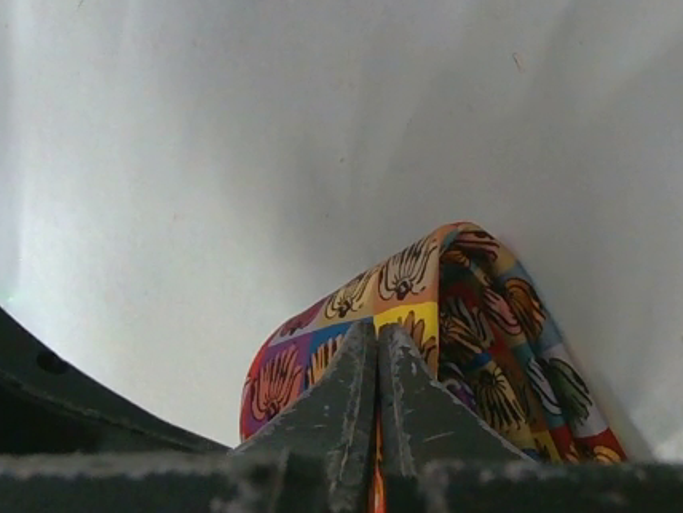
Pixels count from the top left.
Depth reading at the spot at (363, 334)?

13.4 cm.

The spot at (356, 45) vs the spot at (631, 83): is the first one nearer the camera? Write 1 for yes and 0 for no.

0

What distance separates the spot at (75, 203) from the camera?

34.0 cm.

